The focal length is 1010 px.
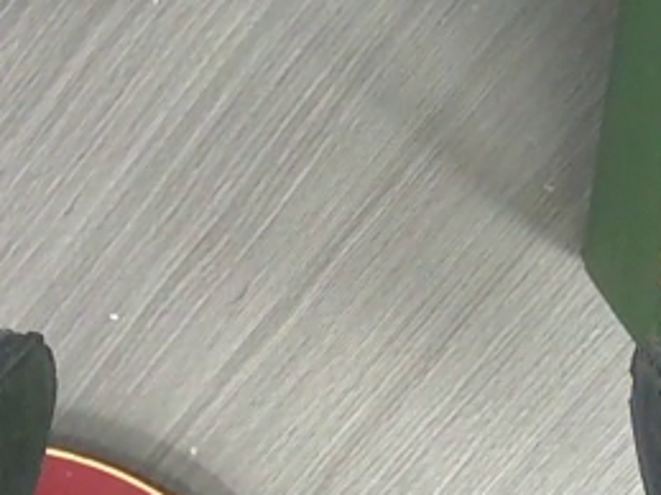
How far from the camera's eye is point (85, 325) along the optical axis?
0.479 meters

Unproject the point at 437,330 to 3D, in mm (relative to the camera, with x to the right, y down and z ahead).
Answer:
(48, 37, 450)

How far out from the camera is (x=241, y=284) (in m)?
0.464

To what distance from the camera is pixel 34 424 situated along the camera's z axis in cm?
14.1

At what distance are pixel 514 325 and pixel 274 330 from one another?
10.9 centimetres

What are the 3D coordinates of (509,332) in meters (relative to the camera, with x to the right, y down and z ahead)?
(0.080, 0.038, 0.445)

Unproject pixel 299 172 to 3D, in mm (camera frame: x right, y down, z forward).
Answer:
(-14, -34, 456)

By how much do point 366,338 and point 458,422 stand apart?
5.6 centimetres

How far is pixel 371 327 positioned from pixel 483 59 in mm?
129

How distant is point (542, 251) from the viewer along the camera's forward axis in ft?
1.442

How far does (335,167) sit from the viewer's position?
45.2 cm

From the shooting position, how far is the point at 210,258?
1.528 ft

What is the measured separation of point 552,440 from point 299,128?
0.179 metres

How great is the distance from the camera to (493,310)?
17.51 inches

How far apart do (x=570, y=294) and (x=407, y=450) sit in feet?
0.334

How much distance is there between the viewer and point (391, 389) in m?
0.456

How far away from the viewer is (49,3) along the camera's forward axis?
18.50 inches

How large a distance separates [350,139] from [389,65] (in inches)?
1.46
